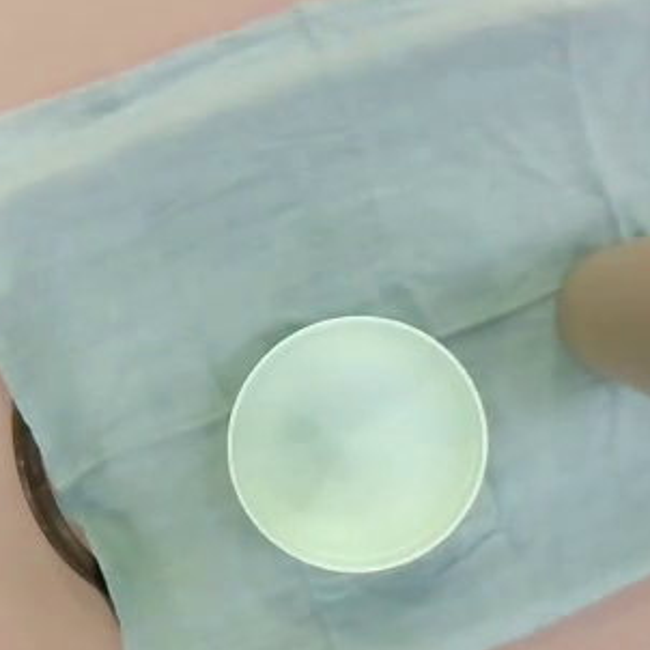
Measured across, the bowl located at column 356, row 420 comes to 4.6 inches.
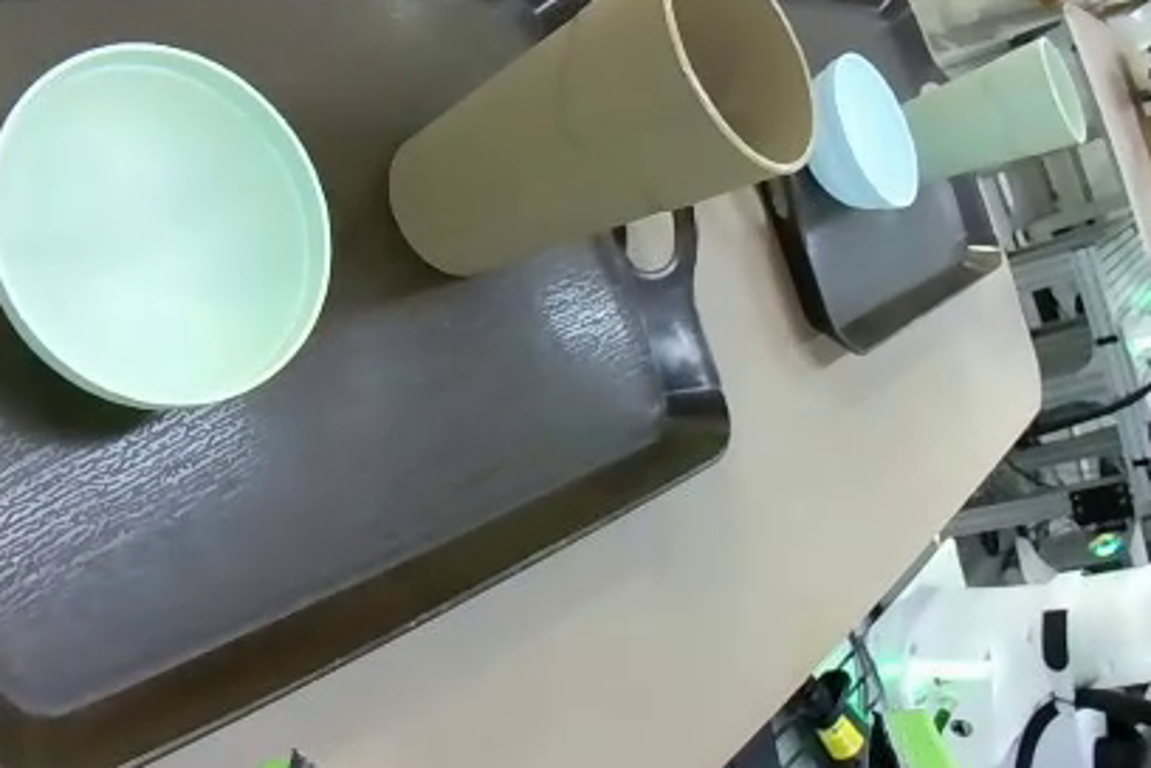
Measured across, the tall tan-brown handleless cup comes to 3.0 inches.
